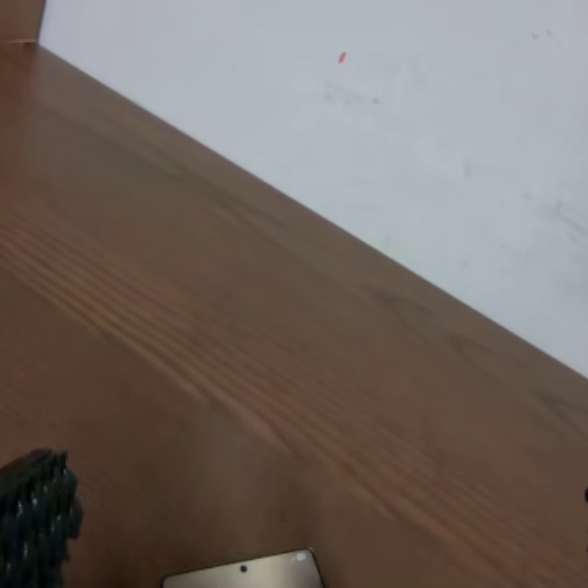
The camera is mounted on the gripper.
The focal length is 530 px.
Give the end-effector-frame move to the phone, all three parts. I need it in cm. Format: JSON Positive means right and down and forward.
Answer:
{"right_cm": -2.8, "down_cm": 15.3, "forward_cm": 9.8}
